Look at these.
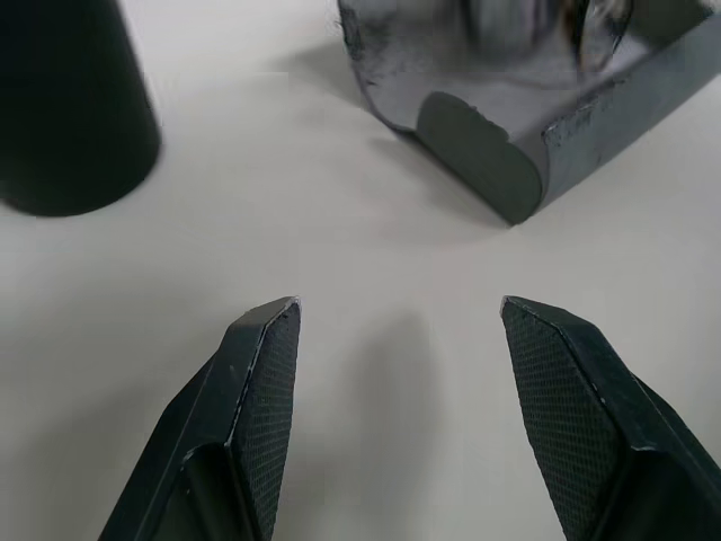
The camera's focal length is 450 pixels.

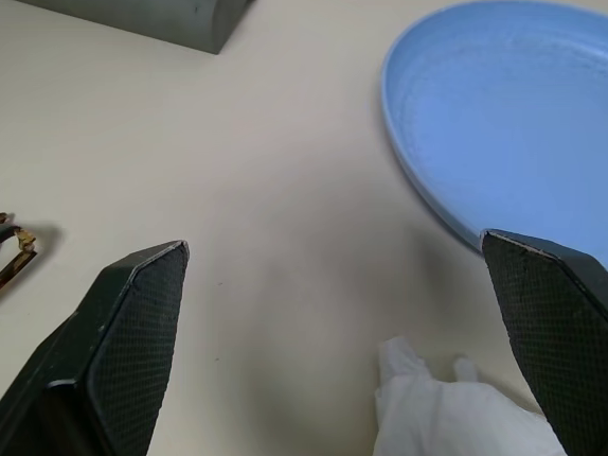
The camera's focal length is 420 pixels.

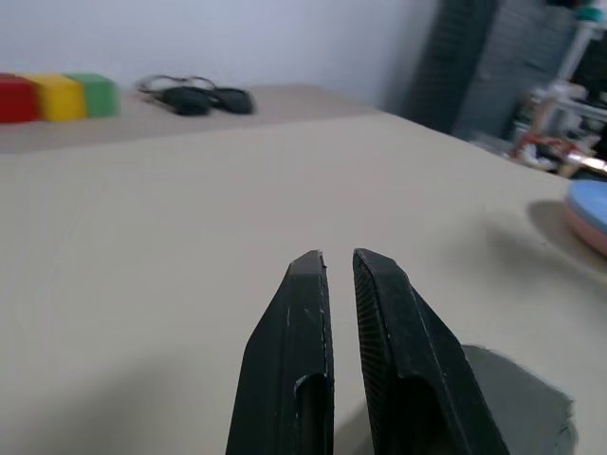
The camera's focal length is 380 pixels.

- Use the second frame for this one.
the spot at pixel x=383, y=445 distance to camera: 12.4 cm.
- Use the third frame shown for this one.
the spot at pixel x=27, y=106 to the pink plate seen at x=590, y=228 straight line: 57.1 cm.
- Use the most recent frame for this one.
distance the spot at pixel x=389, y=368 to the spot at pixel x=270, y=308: 2.5 cm.
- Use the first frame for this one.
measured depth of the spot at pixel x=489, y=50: 20.3 cm.
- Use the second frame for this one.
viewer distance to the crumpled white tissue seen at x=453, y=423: 12.6 cm.
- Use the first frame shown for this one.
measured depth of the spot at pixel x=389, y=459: 11.2 cm.
